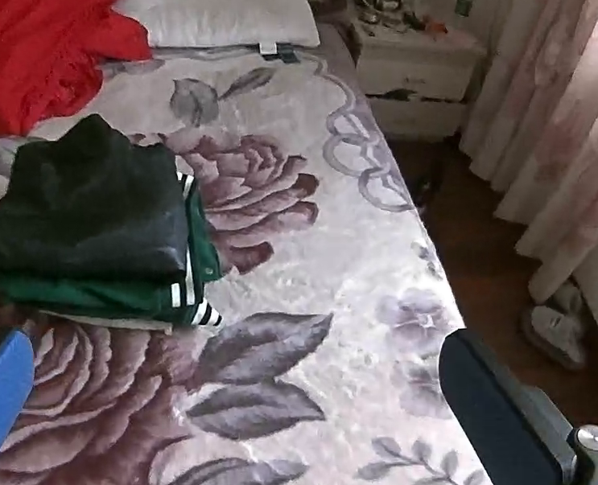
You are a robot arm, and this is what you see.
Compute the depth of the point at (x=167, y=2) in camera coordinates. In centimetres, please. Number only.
129.2

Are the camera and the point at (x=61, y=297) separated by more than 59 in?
nope

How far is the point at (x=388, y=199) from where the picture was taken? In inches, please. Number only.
44.3

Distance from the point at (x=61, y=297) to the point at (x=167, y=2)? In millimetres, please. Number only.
974

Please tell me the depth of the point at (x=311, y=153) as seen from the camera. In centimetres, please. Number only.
117.5

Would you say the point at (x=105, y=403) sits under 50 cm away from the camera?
nope

